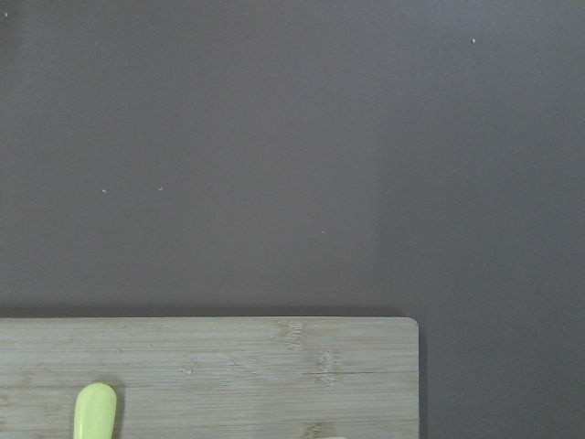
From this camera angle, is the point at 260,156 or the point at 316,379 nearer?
the point at 316,379

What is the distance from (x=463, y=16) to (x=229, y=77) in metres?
0.185

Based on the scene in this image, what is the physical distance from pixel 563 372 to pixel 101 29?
0.407m

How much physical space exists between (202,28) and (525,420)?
359mm

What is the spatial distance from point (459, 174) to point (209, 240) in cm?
18.6

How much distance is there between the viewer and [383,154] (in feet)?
1.003

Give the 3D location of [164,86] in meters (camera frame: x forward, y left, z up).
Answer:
(0.289, 0.087, 0.092)

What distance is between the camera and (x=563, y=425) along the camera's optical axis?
307 mm

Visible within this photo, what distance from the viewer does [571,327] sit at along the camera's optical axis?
0.314 meters

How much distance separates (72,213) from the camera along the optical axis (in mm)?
274

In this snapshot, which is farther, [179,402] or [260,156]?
[260,156]

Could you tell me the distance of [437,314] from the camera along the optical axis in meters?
0.302

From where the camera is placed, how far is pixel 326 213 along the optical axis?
0.297 m

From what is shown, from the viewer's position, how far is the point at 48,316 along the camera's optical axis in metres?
0.267

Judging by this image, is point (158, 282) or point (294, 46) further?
point (294, 46)

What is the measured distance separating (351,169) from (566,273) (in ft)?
0.592

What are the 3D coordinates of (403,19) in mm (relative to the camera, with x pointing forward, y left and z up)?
(316, -82, 151)

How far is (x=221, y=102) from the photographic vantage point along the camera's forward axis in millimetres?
293

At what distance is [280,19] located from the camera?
30.3 cm

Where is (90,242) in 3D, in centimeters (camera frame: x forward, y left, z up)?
(27.4, 13.0, -1.3)
